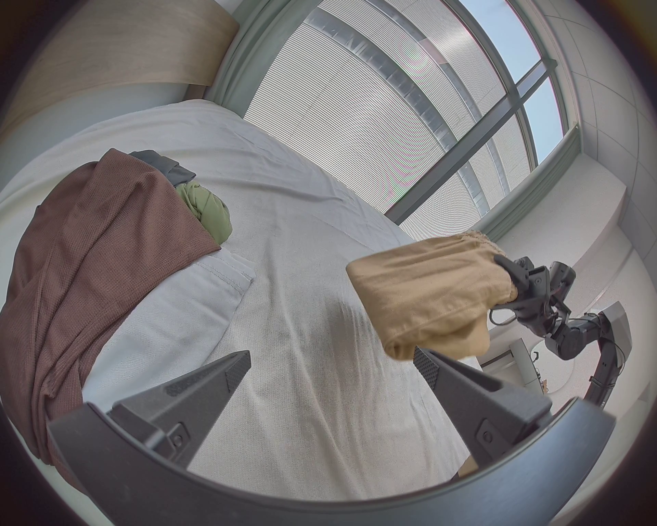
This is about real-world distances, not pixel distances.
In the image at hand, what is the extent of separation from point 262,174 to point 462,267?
554 millimetres

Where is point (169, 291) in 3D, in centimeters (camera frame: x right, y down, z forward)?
(-17.2, 3.1, 15.1)

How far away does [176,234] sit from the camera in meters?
0.182

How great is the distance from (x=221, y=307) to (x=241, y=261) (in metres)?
0.088

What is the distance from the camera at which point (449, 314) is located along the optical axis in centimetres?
13.9

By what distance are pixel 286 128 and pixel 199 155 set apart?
79.7 cm

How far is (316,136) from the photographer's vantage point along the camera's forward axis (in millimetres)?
980

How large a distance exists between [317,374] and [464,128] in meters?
1.768

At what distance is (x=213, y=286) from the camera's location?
197 mm

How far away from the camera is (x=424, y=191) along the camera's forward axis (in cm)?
124.6

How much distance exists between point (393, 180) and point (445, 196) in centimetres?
49.2

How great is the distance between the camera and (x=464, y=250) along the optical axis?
0.679ft

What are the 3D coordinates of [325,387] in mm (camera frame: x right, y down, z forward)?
(-5, 187, 235)

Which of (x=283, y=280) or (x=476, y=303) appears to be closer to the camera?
(x=476, y=303)

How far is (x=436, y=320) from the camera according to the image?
0.457 feet

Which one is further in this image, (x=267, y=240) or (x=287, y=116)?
(x=287, y=116)

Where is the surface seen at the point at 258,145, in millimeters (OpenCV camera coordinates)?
(-297, -504, 639)

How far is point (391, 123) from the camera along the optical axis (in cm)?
94.9

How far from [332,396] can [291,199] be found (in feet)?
1.622

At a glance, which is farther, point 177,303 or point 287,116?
point 287,116

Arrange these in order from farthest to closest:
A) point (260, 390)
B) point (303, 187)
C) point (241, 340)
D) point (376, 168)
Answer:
1. point (376, 168)
2. point (303, 187)
3. point (241, 340)
4. point (260, 390)

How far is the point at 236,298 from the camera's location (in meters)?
0.224

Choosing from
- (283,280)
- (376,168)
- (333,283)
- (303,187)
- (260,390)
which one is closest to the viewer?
(260,390)
